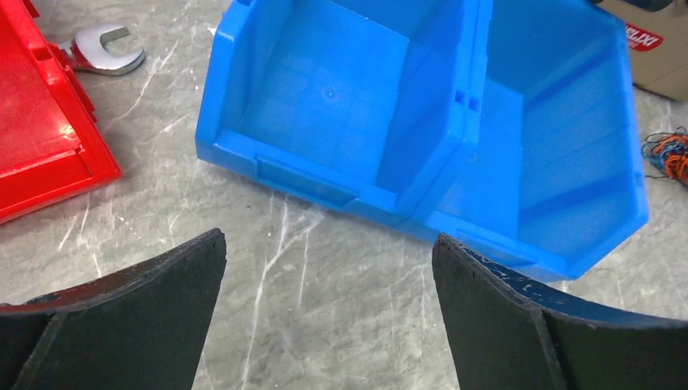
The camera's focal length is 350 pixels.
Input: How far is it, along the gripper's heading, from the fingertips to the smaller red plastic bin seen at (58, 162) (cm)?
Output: 6.0 cm
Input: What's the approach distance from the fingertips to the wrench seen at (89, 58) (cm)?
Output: 16.4 cm
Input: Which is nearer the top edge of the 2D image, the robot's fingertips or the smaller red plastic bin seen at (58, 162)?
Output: the smaller red plastic bin seen at (58, 162)
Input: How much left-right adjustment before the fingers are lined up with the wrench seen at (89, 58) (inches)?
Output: 7.4 in left
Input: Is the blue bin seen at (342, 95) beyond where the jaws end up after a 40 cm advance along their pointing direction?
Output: no
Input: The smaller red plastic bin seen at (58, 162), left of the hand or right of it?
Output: left
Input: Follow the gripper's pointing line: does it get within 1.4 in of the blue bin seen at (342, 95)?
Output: no
